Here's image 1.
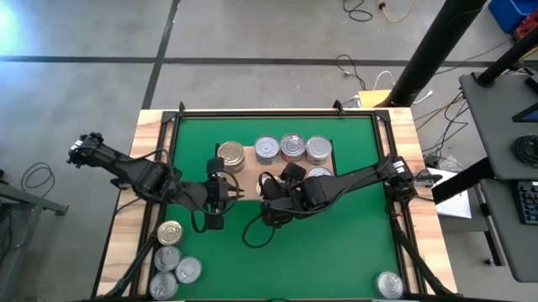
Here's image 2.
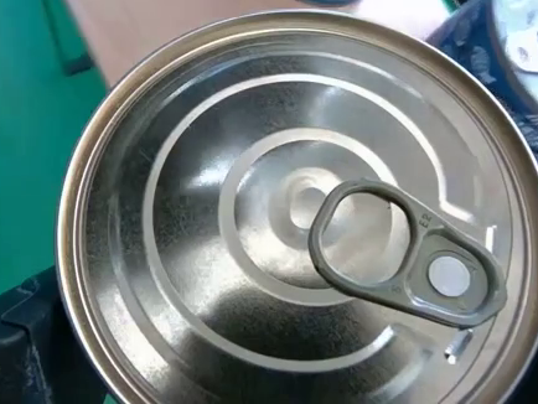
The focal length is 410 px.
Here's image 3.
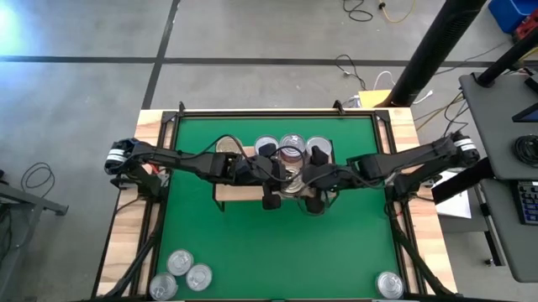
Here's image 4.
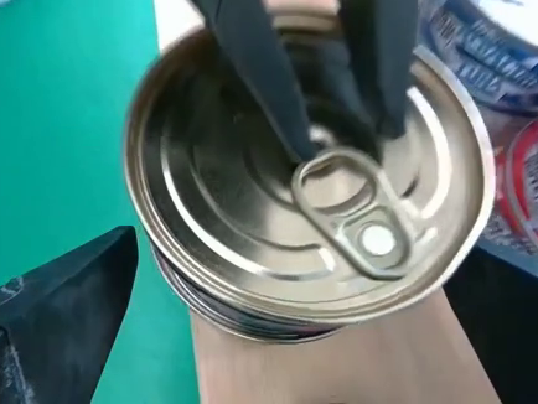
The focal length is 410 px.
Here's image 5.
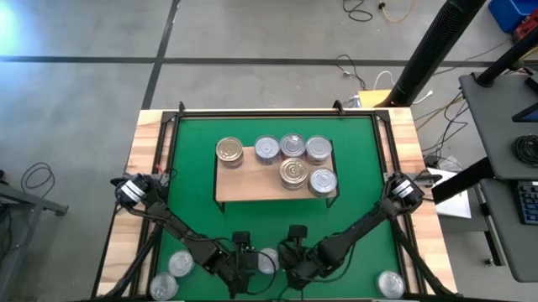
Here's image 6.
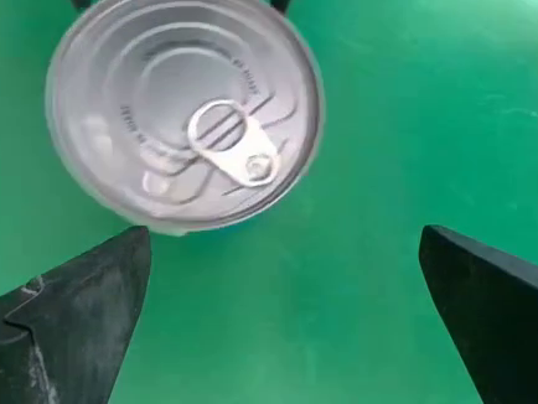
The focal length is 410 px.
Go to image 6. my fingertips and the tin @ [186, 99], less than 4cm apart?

No

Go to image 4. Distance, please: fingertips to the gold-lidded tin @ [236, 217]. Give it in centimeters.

The gap from the gripper tips to the gold-lidded tin @ [236, 217] is around 2.4cm.

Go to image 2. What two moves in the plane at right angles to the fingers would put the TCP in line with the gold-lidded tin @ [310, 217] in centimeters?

To point right at the gold-lidded tin @ [310, 217], I need to shift 0.0cm to the right and 2.0cm up.

